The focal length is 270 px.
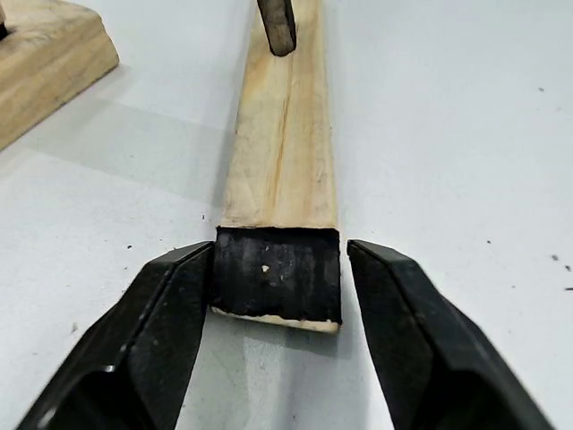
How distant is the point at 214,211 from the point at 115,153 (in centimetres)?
6.0

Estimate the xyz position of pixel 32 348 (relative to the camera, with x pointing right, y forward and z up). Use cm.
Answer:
(-8.5, 9.1, -3.9)

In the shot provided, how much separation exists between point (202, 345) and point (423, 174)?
12.2cm

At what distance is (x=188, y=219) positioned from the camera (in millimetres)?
116

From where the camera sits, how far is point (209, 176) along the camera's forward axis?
128 millimetres

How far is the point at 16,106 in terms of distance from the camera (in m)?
0.13

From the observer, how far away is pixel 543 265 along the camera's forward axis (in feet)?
0.37

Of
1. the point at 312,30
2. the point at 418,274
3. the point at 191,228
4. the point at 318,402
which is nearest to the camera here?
the point at 418,274

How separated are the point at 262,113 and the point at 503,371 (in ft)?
0.39

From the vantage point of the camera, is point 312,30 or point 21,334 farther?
point 312,30

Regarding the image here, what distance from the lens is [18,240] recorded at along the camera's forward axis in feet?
0.35

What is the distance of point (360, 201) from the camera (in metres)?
0.12

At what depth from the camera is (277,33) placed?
0.13m

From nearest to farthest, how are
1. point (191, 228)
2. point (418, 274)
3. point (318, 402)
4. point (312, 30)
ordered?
1. point (418, 274)
2. point (318, 402)
3. point (191, 228)
4. point (312, 30)

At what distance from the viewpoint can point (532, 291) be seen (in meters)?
0.11

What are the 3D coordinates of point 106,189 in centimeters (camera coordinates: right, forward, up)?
(-8.0, 12.2, 1.9)

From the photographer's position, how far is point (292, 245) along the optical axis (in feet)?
0.31

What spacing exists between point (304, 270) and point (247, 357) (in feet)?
0.12

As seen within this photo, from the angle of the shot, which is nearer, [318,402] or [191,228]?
[318,402]

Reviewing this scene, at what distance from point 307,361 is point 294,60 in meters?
0.14

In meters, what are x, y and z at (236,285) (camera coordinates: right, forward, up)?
(-0.016, 0.090, -0.018)

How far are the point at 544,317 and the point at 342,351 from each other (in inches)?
3.11
